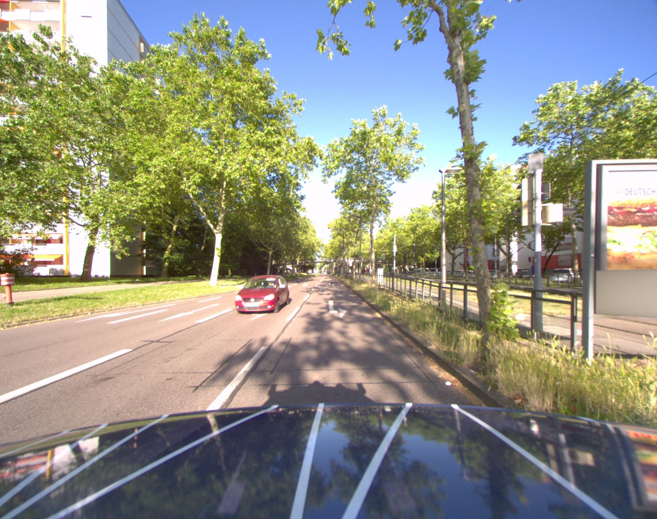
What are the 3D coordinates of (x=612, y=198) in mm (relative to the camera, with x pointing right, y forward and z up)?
(3398, 3274, 723)

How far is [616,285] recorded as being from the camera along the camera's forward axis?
129 inches

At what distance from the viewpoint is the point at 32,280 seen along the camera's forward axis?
17110mm

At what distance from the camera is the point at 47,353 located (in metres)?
5.67

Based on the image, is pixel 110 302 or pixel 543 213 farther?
pixel 110 302

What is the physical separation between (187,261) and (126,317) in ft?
94.9

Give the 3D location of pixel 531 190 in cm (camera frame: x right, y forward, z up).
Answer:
(439, 589, 150)

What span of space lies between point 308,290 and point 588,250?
65.0ft

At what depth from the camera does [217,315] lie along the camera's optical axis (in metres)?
10.5

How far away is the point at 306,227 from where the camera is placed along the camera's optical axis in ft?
127

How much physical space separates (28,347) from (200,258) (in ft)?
116

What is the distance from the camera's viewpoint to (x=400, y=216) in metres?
54.9

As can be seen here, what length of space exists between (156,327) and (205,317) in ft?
6.65

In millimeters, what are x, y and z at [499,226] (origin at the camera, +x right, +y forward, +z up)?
(2778, 4375, 529)

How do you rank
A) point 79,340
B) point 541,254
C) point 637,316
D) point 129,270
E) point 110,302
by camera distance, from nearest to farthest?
point 637,316
point 541,254
point 79,340
point 110,302
point 129,270

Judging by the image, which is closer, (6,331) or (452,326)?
(452,326)

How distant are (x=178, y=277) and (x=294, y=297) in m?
23.1

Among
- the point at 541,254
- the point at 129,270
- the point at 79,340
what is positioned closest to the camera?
the point at 541,254

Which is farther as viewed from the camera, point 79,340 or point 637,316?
point 79,340

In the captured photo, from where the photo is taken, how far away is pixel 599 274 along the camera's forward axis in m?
3.28

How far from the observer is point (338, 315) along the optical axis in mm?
9676

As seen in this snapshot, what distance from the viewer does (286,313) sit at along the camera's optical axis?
34.6 ft

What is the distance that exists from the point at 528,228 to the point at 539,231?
31 centimetres
